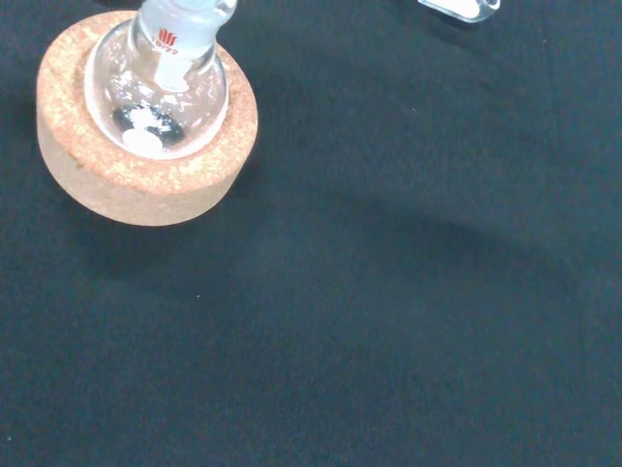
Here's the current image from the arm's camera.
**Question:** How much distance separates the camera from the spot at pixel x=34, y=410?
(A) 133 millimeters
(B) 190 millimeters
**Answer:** B

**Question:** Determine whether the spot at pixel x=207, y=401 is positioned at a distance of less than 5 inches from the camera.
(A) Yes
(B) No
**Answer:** B

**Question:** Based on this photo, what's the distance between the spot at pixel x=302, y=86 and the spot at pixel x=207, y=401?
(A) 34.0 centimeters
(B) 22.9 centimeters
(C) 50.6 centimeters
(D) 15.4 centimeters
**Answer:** D

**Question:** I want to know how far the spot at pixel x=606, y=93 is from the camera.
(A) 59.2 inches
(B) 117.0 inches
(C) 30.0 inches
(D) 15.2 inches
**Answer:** D

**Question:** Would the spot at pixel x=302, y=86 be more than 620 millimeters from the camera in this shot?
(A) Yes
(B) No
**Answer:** B

